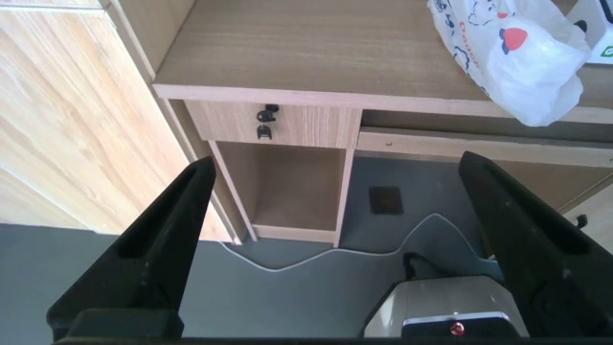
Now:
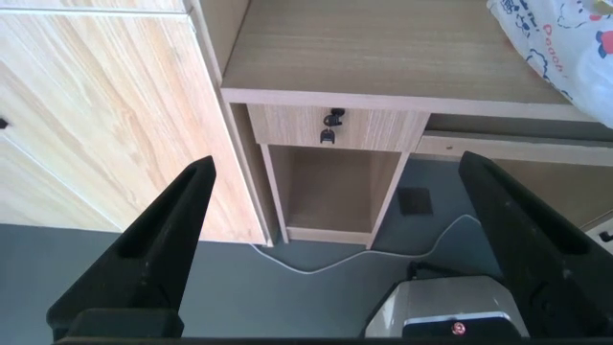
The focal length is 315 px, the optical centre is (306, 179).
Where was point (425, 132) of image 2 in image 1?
[362, 129]
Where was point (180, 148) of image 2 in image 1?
[127, 144]
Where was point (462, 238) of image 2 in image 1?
[429, 236]
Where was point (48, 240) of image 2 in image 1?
[17, 237]
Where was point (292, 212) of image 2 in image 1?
[258, 210]
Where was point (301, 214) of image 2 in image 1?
[267, 211]
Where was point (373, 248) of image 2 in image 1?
[340, 246]
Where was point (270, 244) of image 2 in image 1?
[238, 242]
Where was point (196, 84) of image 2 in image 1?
[129, 80]
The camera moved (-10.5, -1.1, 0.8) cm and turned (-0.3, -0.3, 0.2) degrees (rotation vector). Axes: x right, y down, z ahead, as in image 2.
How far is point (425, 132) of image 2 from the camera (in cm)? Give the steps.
Match in image 1: (362, 129)
Lens distortion: small
Corrected for the turn = (362, 129) rotated by (0.3, 0.3, -0.2) degrees = (364, 127)
Shift in x = 364 - 425 = -61 px
Pixels from centre = 364 - 306 = 58 px
Depth = (focal length * move right - pixels from centre * move ahead) / shift = (315 * (-10.5) - 58 * 0.8) / (-61) = (-3307.5 - 46.4) / (-61) = -3353.9 / (-61) = 55.0 cm
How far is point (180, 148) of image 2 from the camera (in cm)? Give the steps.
Match in image 1: (127, 144)
Lens distortion: small
Corrected for the turn = (127, 144) rotated by (0.3, 0.3, -0.2) degrees = (129, 143)
Shift in x = 129 - 180 = -51 px
Pixels from centre = 129 - 306 = -177 px
Depth = (focal length * move right - pixels from centre * move ahead) / shift = (315 * (-10.5) - (-177) * 0.8) / (-51) = (-3307.5 - (-141.6)) / (-51) = -3165.9 / (-51) = 62.1 cm
